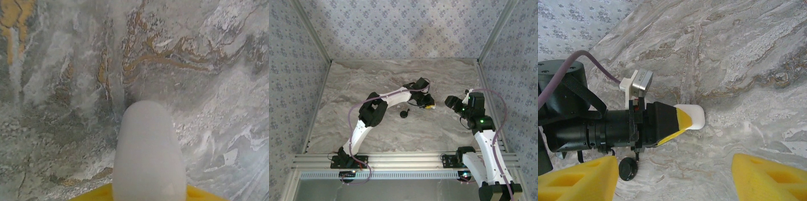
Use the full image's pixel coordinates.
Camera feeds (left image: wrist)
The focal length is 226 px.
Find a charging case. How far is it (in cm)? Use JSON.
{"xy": [147, 170], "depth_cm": 6.2}
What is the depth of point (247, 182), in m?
0.308
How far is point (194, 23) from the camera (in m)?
0.122
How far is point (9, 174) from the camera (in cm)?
8.5
